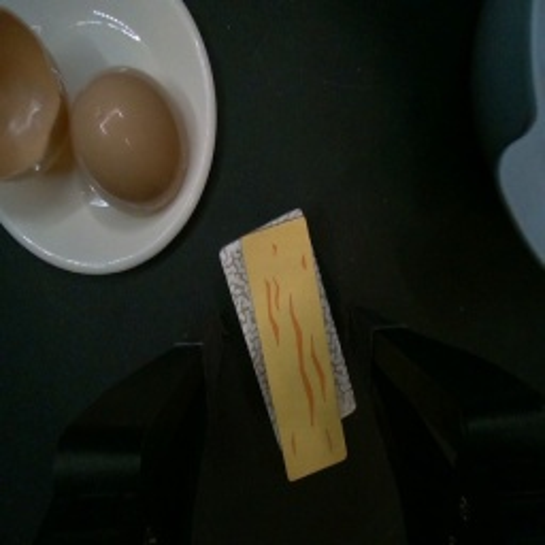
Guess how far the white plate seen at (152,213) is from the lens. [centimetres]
About 12.9 cm.
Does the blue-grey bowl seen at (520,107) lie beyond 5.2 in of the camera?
no
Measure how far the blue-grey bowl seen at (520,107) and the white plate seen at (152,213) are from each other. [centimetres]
Just about 12.4 cm.
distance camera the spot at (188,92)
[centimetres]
That's 12.9 cm.
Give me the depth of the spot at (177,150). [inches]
Approximately 4.8 in.
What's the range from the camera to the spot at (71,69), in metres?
The camera is 0.125 m from the spot at (71,69).
